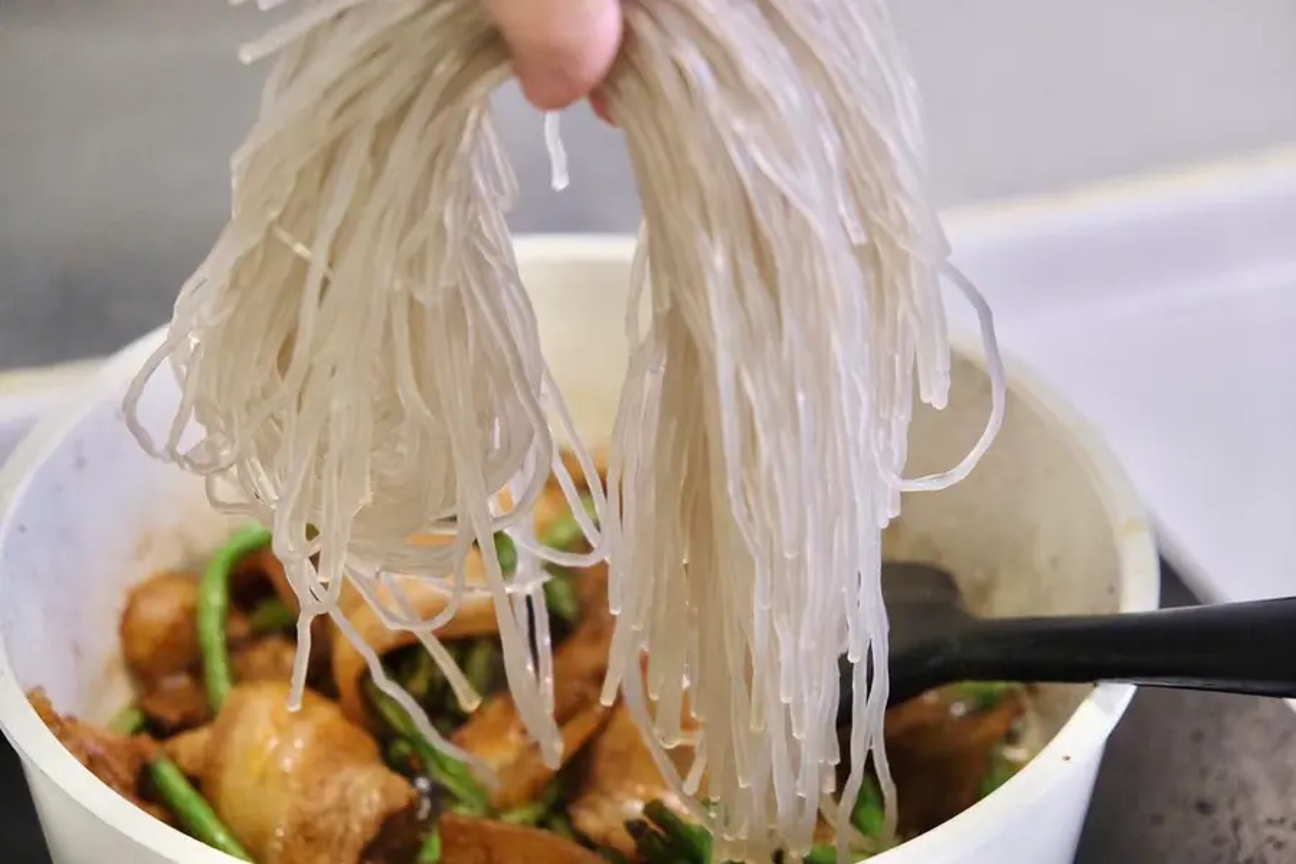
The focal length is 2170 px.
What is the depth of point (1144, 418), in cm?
55.8
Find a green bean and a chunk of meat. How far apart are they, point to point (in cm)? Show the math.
Green bean: at (221, 611), depth ≈ 47.1 cm
Chunk of meat: at (568, 713), depth ≈ 46.2 cm
Offset in the image plane ≈ 7.9 cm
Depth offset = 47.1 − 46.2 = 0.9 cm
Distance = √(offset in the image plane² + depth offset²) = √(7.9² + 0.9²) = 8.0 cm
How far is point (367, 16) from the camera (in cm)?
34.6
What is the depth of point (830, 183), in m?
0.348
